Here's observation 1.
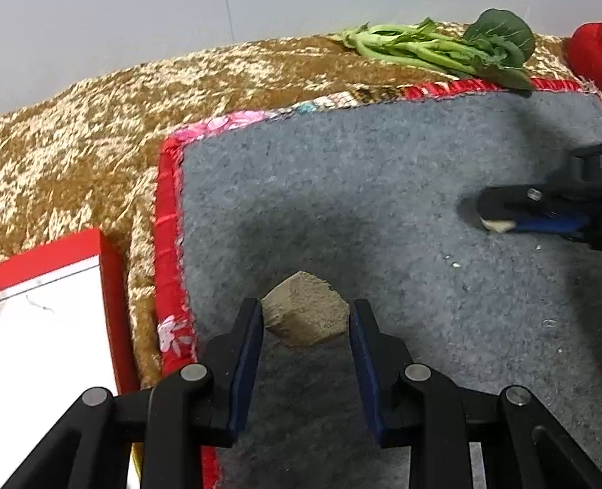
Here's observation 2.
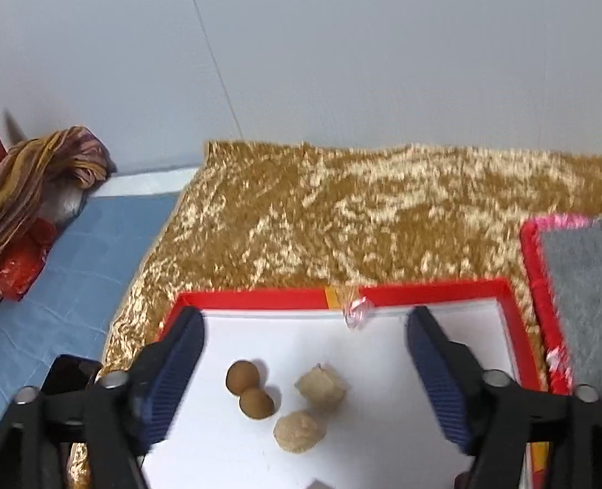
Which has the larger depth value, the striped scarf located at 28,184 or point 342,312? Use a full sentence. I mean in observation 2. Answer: Between point 342,312 and the striped scarf located at 28,184, the one that lies farther from the camera is the striped scarf located at 28,184.
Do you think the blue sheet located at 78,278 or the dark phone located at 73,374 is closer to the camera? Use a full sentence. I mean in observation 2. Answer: The nearer to the camera, of the blue sheet located at 78,278 and the dark phone located at 73,374, is the dark phone.
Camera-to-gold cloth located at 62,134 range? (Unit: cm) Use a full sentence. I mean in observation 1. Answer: The distance between the camera and the gold cloth located at 62,134 comes out to 22.4 cm.
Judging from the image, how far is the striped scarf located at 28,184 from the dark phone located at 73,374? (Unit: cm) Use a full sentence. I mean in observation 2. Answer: The striped scarf located at 28,184 and the dark phone located at 73,374 sit about 30.6 cm from each other.
